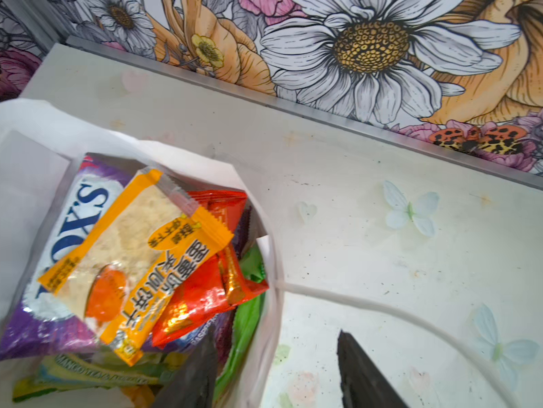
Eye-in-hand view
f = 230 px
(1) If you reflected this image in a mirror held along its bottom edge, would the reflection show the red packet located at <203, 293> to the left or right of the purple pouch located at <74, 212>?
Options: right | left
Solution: right
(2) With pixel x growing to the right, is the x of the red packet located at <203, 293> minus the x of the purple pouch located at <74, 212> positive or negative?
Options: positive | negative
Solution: positive
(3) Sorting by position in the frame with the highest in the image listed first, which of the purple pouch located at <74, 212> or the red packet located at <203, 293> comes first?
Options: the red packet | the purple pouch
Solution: the purple pouch
